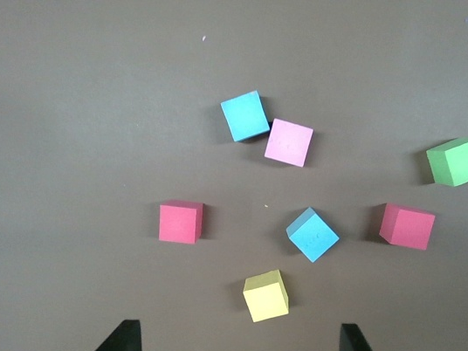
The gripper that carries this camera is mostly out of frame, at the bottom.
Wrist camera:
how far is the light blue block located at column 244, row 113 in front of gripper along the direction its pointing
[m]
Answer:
The light blue block located at column 244, row 113: 0.366 m.
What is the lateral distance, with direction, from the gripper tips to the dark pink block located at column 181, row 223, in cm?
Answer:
Roughly 12.1 cm to the left for the dark pink block located at column 181, row 223.
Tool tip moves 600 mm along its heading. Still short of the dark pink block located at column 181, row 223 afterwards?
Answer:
no
